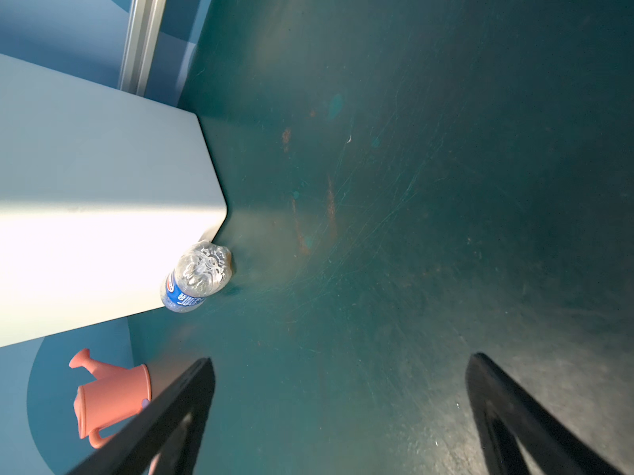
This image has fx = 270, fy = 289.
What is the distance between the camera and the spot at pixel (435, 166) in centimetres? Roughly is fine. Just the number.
16

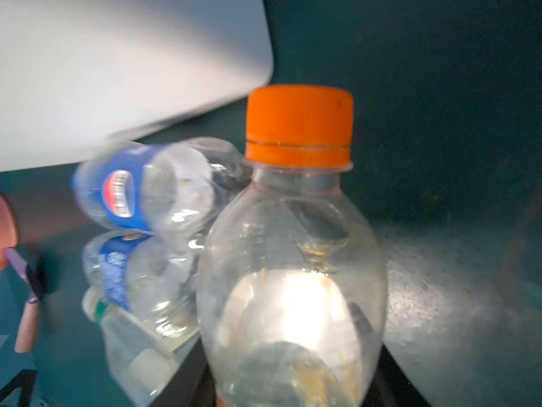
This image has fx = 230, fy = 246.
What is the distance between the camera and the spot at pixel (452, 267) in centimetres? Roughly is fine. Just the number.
11

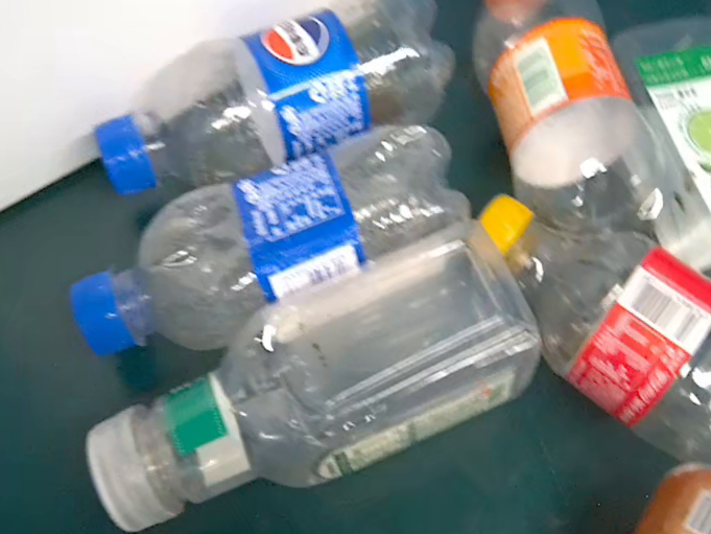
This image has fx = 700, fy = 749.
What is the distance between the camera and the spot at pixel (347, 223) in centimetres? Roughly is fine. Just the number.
26

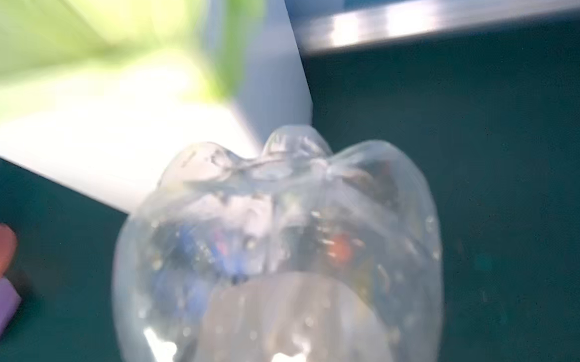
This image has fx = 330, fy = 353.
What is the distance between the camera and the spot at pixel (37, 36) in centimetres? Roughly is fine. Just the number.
36

